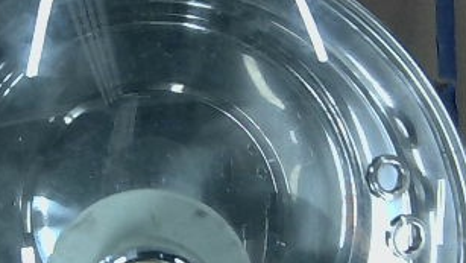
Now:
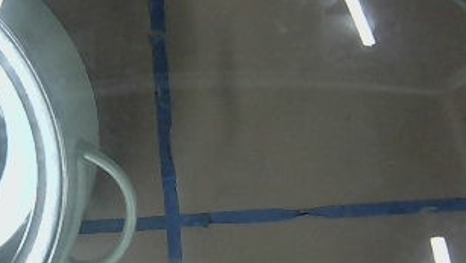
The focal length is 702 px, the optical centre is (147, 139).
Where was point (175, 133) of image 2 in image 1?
out of view
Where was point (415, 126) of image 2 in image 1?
out of view
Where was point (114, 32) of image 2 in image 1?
hidden
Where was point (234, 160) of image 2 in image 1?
out of view
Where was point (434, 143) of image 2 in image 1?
out of view
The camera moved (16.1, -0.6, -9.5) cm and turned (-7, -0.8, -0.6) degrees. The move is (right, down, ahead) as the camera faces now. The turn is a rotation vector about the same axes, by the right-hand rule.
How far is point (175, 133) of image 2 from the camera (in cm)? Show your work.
Match in image 1: out of view, so can't triangulate
Depth ≈ 48.2 cm
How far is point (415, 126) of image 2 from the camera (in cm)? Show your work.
Match in image 1: out of view, so can't triangulate
Depth ≈ 46.4 cm
